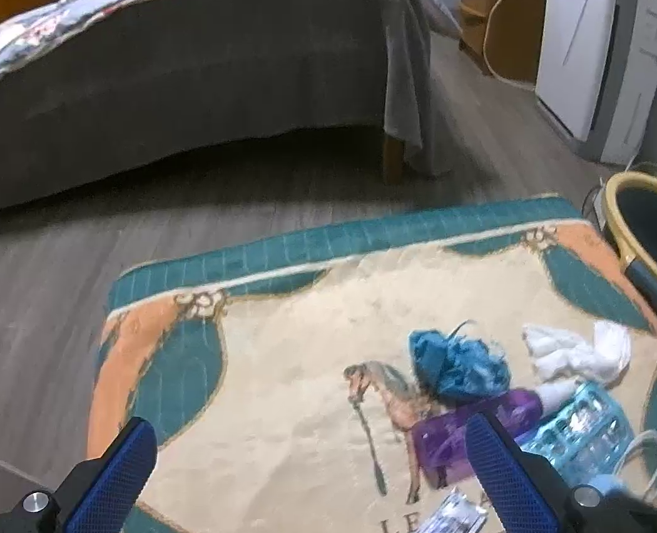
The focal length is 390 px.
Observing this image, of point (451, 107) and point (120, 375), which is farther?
point (451, 107)

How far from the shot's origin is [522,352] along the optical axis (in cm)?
27.0

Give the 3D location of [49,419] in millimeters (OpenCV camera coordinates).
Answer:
(-464, 241, 479)

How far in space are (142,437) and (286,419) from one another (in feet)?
0.559

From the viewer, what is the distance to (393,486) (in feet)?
0.697

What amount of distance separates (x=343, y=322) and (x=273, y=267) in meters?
0.082

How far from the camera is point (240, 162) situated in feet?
3.065

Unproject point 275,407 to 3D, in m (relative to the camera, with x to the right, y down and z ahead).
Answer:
(-0.037, 0.098, 0.256)

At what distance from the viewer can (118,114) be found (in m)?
0.717

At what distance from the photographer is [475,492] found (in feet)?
0.668

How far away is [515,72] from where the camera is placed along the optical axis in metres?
1.335

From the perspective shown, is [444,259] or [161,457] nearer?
[161,457]

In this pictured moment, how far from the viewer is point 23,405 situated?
49.5 cm

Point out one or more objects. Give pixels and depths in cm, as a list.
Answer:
- patterned rug (288, 361): 28.1 cm
- bed (162, 55): 63.6 cm

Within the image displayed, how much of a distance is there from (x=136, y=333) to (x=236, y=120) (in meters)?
0.559

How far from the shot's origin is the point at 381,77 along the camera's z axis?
64.1 cm

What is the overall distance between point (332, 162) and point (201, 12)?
46.2 centimetres

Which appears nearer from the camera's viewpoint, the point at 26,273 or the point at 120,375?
the point at 120,375
